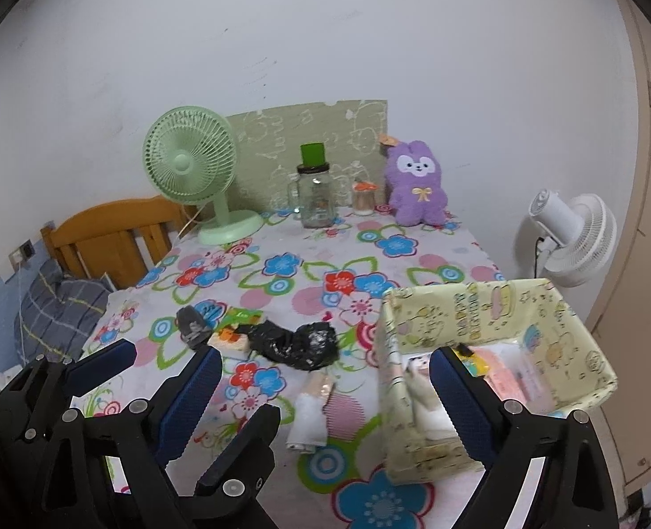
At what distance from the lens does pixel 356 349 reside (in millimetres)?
311

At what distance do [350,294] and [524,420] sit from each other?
34.6 cm

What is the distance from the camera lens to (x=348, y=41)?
50.1cm

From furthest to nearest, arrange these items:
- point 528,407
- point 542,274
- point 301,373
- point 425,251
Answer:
point 542,274
point 425,251
point 301,373
point 528,407

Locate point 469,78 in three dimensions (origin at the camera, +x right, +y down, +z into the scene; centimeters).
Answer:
(37.0, -48.7, 51.4)

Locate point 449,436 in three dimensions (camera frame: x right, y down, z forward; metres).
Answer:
(0.106, 0.145, 0.181)

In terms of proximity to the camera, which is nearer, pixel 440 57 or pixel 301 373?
pixel 301 373

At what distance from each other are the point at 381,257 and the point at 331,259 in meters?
0.090

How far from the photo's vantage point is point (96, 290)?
0.765 metres

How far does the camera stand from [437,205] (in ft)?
1.852

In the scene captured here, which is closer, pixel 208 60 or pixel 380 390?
pixel 380 390

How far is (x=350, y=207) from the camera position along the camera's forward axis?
71.4cm

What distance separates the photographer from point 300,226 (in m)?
0.639

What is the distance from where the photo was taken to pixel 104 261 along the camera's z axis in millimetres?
830

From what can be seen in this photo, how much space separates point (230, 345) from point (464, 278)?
0.363m

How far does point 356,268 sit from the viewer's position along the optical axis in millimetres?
460

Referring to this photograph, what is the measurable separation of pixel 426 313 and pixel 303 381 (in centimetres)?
14.8

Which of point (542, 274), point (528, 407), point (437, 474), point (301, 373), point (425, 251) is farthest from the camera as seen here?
point (542, 274)

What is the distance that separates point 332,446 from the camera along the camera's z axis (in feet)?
0.693

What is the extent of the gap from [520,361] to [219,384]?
1.139 feet

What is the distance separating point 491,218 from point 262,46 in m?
0.799

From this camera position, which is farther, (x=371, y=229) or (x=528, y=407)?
(x=371, y=229)

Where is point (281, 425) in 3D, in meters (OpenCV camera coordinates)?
(-0.043, 0.158, 0.234)
